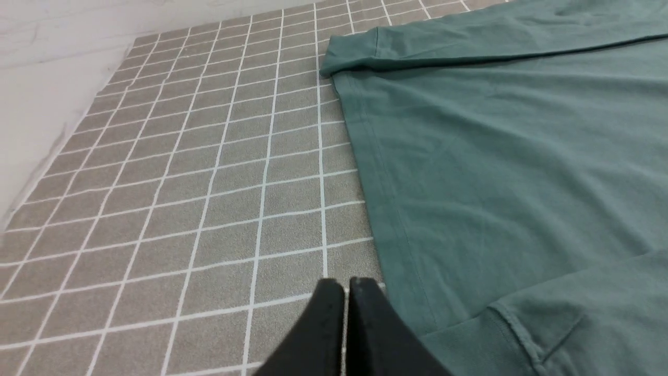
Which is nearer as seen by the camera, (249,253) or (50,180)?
(249,253)

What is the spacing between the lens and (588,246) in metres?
0.28

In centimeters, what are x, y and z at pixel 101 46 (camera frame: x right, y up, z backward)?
(-35.2, 22.0, -70.9)

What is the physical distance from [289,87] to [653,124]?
324mm

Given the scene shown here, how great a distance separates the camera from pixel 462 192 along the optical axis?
13.07 inches

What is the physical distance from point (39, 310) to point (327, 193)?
207 mm

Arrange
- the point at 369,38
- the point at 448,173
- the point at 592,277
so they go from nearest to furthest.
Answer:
the point at 592,277, the point at 448,173, the point at 369,38

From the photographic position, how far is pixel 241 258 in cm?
31.5

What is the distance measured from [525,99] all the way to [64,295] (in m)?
0.39

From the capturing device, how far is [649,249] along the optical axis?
0.900 feet

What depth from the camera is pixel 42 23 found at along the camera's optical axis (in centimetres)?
65.7

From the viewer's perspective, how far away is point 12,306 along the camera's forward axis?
313 mm

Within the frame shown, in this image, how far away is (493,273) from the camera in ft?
0.91

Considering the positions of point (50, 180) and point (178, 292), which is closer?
point (178, 292)

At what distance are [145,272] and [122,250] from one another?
0.112ft

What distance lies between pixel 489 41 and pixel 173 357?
42.6 centimetres

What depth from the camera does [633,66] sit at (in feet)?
1.37

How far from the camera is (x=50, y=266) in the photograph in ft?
1.11

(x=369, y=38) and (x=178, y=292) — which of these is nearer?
(x=178, y=292)

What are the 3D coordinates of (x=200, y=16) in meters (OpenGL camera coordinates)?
(-0.205, 0.268, -0.716)

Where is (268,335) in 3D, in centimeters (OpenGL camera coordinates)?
(-3.8, -7.9, -26.4)

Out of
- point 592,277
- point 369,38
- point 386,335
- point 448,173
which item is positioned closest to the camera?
point 386,335

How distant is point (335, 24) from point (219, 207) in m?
0.35
